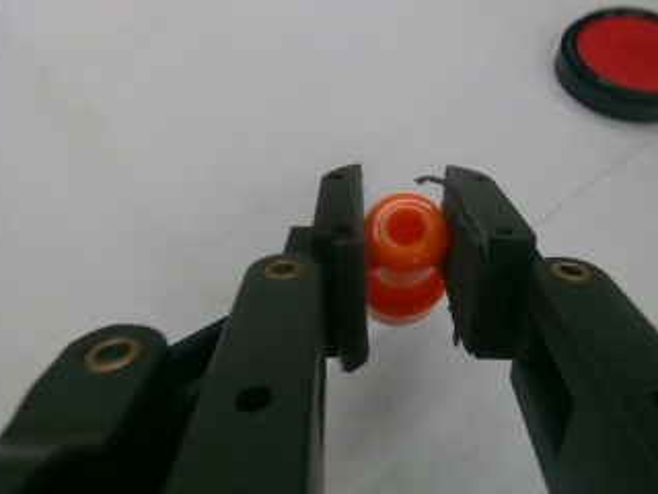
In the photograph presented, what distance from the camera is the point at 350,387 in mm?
144

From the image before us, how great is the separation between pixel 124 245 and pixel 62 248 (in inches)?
0.94

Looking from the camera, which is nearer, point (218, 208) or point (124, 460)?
point (124, 460)

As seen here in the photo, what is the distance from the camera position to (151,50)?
9.42 inches

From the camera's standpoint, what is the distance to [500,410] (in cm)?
13.5

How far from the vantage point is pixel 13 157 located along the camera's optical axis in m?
0.208

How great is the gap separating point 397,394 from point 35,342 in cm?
12.5

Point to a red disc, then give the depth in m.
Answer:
(636, 62), 0.191 m

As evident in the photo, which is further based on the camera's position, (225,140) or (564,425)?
(225,140)

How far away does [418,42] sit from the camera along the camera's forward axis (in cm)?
22.7

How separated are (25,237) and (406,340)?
0.153 meters

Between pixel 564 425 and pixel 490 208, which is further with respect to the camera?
pixel 490 208

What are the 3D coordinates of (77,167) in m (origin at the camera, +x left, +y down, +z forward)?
(0.108, -0.034, 0.202)

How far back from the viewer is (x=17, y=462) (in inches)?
1.67

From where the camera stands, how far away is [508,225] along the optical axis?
0.084m

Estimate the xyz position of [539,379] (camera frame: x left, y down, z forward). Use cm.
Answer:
(-3.8, 2.4, 7.6)

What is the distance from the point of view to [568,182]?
17.6cm

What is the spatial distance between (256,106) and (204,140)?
29 mm
